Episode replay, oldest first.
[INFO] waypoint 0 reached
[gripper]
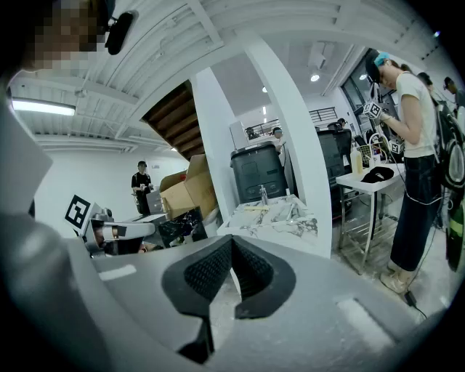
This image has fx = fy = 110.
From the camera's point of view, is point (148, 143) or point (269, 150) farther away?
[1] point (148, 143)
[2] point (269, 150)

1

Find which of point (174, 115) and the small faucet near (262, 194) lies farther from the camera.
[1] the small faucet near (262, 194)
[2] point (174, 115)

2

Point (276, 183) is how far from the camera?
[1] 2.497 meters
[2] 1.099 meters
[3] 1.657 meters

2

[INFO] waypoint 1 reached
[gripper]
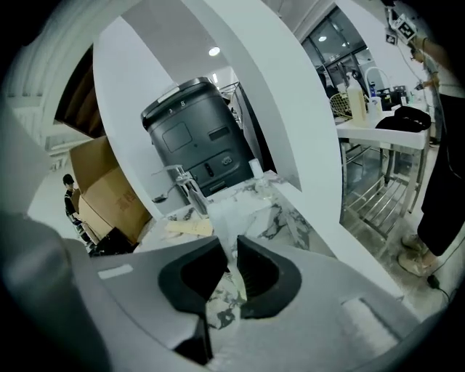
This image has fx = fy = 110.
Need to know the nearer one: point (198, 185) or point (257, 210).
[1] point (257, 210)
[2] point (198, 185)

1

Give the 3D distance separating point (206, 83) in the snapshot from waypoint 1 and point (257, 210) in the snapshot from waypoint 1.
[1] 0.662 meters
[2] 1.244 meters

1

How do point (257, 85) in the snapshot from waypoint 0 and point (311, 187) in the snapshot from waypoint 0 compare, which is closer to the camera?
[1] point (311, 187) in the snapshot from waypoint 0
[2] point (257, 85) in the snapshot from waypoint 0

1

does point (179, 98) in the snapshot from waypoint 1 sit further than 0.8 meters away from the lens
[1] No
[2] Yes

1

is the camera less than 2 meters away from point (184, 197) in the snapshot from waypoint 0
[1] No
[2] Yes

2

